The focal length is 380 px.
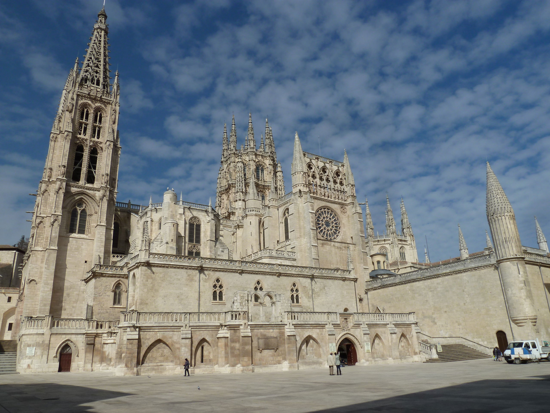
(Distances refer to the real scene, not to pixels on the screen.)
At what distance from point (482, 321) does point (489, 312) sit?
3.01ft

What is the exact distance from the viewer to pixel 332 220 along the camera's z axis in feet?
144

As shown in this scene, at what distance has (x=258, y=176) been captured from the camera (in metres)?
70.7

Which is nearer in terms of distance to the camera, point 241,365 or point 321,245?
point 241,365

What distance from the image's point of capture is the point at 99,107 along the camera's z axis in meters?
45.7

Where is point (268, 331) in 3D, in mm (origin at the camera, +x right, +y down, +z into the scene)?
(-427, 7884, 24109)

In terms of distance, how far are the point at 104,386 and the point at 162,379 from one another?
3856mm

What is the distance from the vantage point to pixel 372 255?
196ft

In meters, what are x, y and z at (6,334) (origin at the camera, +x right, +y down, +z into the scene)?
(-32.66, 15.58, 46.44)

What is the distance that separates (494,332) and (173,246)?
27.6 meters

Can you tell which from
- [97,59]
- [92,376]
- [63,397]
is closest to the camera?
[63,397]

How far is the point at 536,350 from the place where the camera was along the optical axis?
2153 centimetres

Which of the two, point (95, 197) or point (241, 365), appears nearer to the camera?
point (241, 365)

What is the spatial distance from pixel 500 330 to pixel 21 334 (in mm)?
34566

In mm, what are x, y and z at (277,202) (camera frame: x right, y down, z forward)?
(279, -518, 47281)

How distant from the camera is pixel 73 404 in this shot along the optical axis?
1027cm

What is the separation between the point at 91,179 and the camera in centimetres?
4425

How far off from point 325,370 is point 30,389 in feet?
49.1

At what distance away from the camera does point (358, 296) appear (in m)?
38.6

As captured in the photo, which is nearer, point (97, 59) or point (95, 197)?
point (95, 197)

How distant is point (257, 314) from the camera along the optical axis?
2598 centimetres

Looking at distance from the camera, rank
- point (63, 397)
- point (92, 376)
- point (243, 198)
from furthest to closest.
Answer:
1. point (243, 198)
2. point (92, 376)
3. point (63, 397)

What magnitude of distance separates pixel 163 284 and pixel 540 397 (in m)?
23.0
